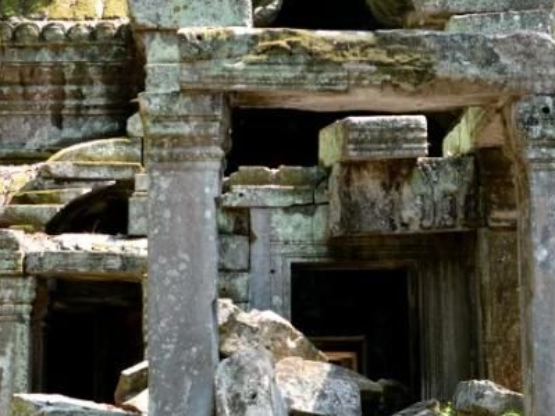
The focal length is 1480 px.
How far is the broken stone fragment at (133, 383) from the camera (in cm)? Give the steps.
Edges: (147, 361), (115, 405)
True size ≈ 30.5 cm
Apparent size = sqrt((147 - 115)^2 + (405 - 361)^2) = 54 px
Depth = focal length * true size / apparent size = 1480 * 30.5 / 54 = 835.9 cm
